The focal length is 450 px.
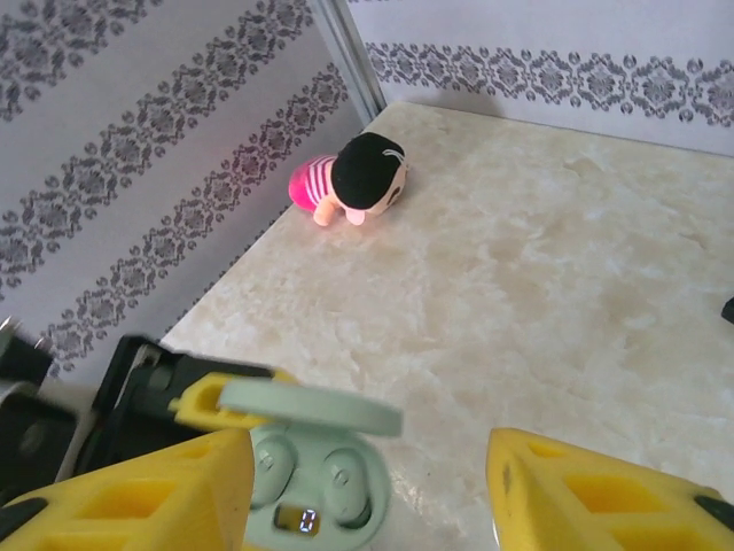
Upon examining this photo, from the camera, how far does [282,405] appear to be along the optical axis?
0.423ft

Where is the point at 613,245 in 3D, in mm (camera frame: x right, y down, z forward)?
(253, -36, 461)

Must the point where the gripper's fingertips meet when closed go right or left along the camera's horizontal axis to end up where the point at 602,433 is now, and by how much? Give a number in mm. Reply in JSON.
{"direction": "right", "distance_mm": 192}

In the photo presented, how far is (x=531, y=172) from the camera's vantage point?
56.2 centimetres

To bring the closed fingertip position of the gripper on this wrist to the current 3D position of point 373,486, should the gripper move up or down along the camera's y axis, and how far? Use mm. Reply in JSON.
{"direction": "down", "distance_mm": 32}

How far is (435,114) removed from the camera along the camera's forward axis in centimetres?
71.2

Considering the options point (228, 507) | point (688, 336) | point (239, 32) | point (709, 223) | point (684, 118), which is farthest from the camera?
point (239, 32)

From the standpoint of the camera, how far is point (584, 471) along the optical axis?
0.071 metres

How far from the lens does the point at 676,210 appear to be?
0.456 metres

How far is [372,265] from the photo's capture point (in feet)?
1.889

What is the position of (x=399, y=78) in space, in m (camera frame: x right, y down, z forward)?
(0.053, -0.329, 0.733)

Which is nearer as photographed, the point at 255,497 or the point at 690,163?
the point at 255,497

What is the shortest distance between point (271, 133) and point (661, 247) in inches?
21.85

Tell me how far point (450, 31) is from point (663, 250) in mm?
381

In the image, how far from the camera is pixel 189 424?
0.172 m

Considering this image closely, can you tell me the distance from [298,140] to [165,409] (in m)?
0.646

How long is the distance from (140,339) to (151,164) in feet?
1.604

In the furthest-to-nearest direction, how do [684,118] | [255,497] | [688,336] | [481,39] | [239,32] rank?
[239,32] → [481,39] → [684,118] → [688,336] → [255,497]

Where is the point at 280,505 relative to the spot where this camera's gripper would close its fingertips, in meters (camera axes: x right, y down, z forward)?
(-0.029, 0.038, 0.053)

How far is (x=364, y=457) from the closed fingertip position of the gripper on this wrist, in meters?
0.062

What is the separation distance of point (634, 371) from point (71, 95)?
0.657 metres

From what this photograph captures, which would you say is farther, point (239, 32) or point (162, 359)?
point (239, 32)

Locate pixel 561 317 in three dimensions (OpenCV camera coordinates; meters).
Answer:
(0.189, 0.036, 0.438)

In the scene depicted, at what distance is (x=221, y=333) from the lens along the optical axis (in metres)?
0.608

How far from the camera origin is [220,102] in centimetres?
63.8

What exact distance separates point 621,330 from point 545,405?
0.328 feet

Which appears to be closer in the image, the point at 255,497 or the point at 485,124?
the point at 255,497
